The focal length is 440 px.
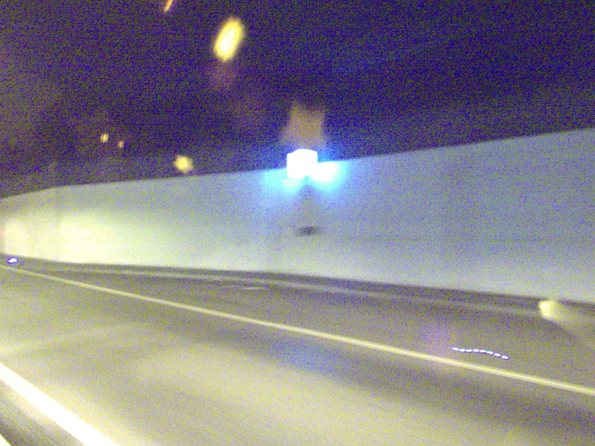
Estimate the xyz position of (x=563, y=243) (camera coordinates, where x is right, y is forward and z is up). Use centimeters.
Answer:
(446, 716, -33)

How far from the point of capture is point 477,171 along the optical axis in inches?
322

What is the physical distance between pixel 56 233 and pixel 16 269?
2.37 m

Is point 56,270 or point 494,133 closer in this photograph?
point 494,133

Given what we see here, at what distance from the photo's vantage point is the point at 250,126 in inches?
490

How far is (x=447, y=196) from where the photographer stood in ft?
28.2

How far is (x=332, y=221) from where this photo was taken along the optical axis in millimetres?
10605

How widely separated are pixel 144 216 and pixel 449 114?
10.2 meters

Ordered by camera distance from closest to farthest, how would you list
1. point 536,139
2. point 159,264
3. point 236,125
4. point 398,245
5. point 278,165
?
point 536,139, point 398,245, point 278,165, point 236,125, point 159,264

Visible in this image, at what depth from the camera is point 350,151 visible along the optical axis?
10230mm

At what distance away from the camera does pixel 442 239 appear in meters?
8.65

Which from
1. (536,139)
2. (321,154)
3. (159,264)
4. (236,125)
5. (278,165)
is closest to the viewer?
(536,139)

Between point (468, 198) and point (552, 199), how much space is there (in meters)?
1.46

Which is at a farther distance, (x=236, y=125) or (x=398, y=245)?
(x=236, y=125)

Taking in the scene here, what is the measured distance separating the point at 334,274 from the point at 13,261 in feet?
45.0

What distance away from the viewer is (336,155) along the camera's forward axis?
10.5 metres

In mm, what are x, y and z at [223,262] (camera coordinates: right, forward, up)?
(-2136, 12893, -1126)

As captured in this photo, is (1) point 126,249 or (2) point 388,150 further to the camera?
(1) point 126,249

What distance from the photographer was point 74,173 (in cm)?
1637

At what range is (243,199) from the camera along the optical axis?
41.1 ft

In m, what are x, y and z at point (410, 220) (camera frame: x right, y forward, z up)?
(2.39, 9.14, 0.05)

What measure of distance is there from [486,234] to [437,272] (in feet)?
4.13

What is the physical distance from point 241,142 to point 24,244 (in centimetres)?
1339
